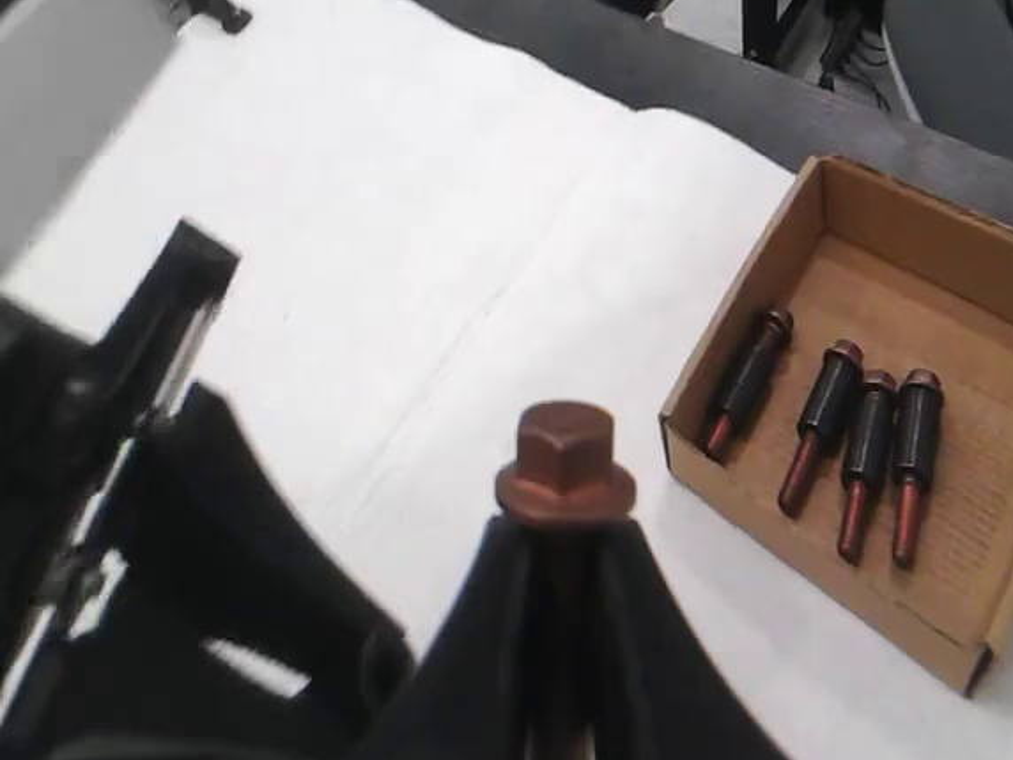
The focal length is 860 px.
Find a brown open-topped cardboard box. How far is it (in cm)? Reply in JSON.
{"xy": [875, 264], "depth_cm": 40.9}
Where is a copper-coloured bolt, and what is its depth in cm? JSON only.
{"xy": [564, 479], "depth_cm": 10.1}
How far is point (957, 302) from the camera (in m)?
0.39
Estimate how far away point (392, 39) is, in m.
0.59
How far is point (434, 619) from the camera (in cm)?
35.6
